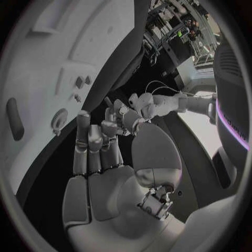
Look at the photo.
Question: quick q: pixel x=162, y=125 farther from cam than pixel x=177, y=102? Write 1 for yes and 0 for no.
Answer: 1

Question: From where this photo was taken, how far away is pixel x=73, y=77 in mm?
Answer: 120 millimetres

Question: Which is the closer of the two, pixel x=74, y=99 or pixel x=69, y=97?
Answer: pixel x=69, y=97

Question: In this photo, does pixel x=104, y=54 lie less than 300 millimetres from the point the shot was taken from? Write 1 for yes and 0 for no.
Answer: 1

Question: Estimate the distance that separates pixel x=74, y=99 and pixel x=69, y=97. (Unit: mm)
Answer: 42 millimetres

